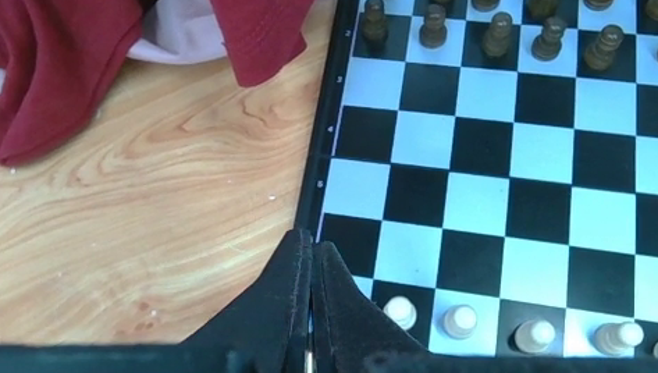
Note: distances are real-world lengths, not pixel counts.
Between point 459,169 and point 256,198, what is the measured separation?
116 mm

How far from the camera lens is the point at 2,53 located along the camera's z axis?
334mm

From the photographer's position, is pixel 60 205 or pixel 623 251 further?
pixel 60 205

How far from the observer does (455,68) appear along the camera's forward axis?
34.4cm

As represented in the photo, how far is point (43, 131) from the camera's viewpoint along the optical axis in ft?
1.14

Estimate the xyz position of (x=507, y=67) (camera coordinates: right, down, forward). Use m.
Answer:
(0.101, -0.067, 0.341)

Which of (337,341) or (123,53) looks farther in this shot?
(123,53)

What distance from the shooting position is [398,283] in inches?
12.14

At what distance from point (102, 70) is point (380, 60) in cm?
16.4

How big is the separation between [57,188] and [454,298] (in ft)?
0.79

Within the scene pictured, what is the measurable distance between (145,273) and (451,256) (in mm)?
170

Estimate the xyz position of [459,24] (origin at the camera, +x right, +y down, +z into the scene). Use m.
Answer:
(0.077, -0.095, 0.354)

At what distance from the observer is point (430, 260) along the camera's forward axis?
310 mm

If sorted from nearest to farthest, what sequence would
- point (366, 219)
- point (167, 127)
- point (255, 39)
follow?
point (255, 39) < point (366, 219) < point (167, 127)

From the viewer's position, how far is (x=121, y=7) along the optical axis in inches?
13.03

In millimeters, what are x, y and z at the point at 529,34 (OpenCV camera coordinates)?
(115, -88, 347)

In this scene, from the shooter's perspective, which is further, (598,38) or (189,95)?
(189,95)

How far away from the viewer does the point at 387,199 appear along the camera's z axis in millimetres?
323

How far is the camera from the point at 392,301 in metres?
0.28

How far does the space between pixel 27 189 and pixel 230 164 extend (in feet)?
0.42

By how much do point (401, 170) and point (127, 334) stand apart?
6.90 inches

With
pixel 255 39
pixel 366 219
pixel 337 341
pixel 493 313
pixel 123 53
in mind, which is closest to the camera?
pixel 337 341

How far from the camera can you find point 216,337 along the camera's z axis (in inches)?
3.24
